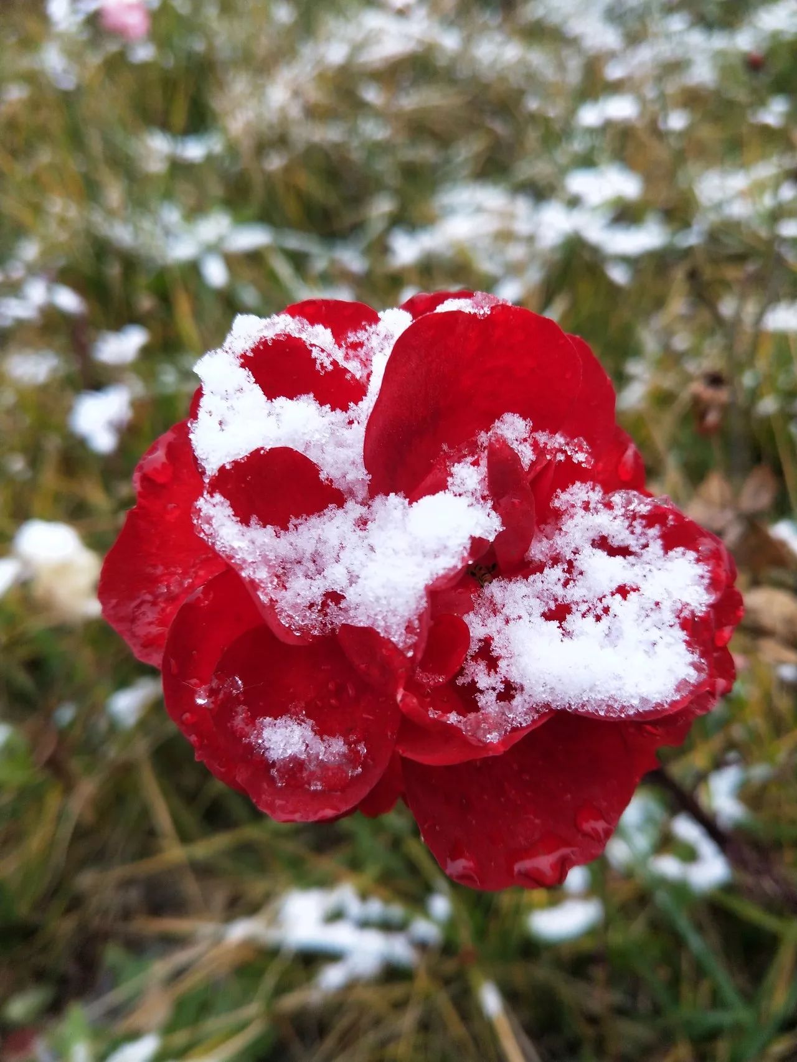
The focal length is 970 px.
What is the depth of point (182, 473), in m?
0.124
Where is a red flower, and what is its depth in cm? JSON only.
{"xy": [419, 579], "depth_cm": 10.7}
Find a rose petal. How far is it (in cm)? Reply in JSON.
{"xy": [529, 802], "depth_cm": 11.5}
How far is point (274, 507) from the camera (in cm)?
11.4
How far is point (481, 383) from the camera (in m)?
0.116
